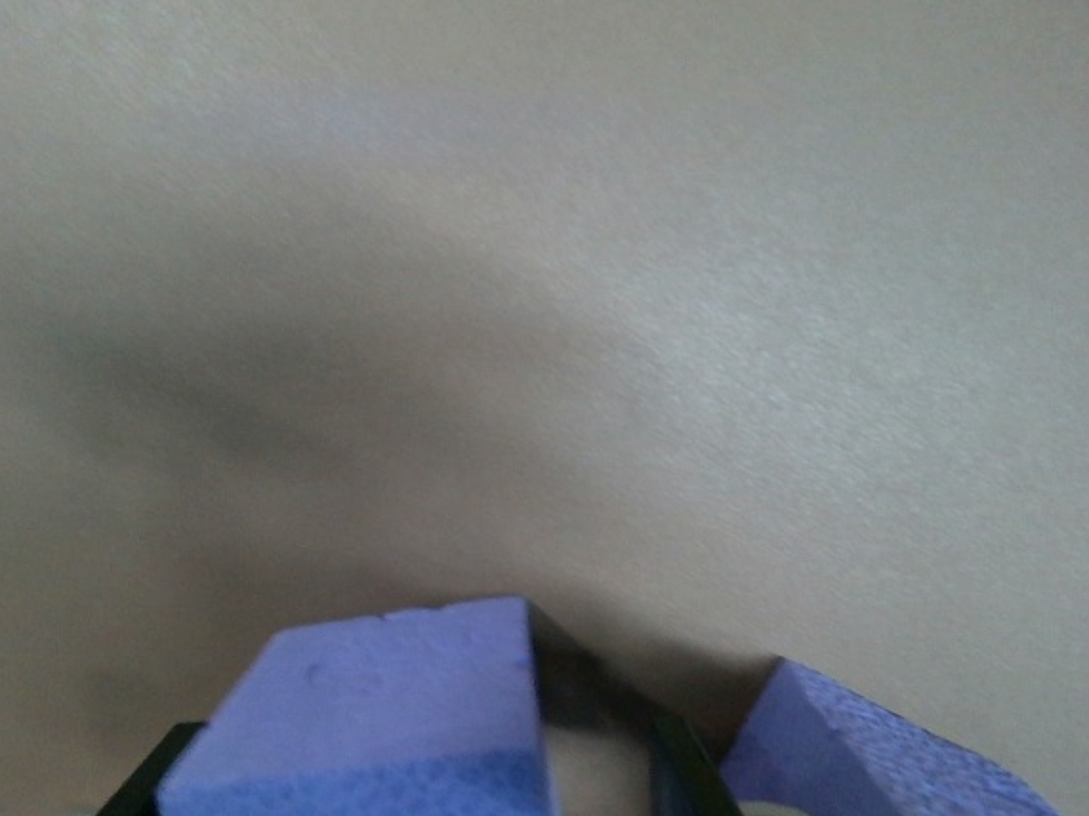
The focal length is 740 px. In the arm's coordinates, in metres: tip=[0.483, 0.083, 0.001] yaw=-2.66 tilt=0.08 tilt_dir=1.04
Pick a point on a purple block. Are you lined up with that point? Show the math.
Purple block: at (374, 773)
Spot straight below the gripper: (438, 711)
Error right in the image ≈ -0.001 m
Error up in the image ≈ 0.023 m, after correcting for the viewing angle (in raw pixels, the point is below the landing spot)
Image right, in the arm's axes = (cos(yaw), sin(yaw)) = (cos(-2.66), sin(-2.66)) = (-0.886, -0.463)
Image up, in the arm's axes = (-sin(yaw), cos(yaw)) = (0.463, -0.886)
Move = error right × image right + error up × image up = -0.001 × (-0.886, -0.463) + 0.023 × (0.463, -0.886) = (0.012, -0.020) m
New position = tip + move = (0.483, 0.083) + (0.012, -0.020) = (0.495, 0.063) m
Length of the move = √(0.012² + (-0.020)²) = 0.023 m
Lined up (within 0.02 m)? 0.023 ≥ 0.02, so no
